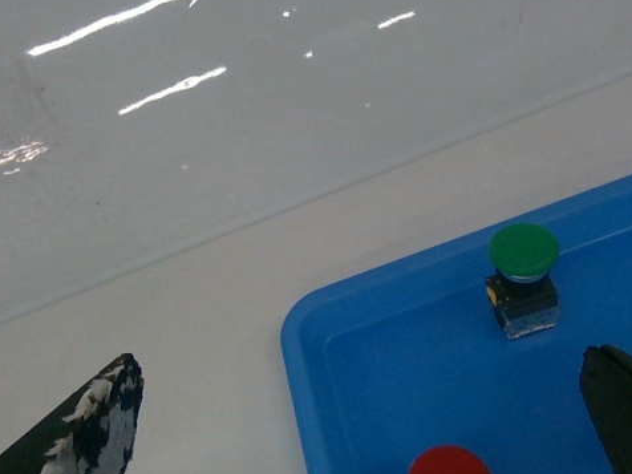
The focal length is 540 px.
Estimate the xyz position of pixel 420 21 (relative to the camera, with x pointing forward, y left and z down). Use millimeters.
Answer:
(466, -90, -186)

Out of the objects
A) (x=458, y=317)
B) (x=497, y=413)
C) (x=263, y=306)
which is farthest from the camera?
(x=263, y=306)

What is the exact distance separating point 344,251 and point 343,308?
7.9cm

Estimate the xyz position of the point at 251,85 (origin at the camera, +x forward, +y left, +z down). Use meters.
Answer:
(0.467, 0.057, -0.131)

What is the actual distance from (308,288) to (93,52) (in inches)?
10.39

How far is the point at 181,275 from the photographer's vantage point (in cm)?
47.8

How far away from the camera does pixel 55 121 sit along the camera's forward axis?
0.46 metres

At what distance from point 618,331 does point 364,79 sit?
288 mm

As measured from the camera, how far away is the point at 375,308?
0.38 meters

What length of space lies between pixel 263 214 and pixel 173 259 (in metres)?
0.09

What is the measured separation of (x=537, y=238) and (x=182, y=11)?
0.33 meters

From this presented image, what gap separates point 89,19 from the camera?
0.43 m

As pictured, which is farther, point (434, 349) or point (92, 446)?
point (434, 349)

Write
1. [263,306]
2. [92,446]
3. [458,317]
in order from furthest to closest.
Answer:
[263,306]
[458,317]
[92,446]

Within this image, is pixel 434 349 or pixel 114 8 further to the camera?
pixel 114 8

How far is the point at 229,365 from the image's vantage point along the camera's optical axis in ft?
1.29

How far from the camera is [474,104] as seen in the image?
49.7 cm

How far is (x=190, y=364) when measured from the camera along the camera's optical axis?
0.41m

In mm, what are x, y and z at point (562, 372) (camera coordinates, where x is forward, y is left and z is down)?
(319, -148, 82)

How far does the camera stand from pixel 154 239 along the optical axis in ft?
1.66

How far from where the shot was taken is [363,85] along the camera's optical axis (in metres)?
0.48

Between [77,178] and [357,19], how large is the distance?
11.15 inches

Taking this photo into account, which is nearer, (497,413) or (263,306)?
(497,413)
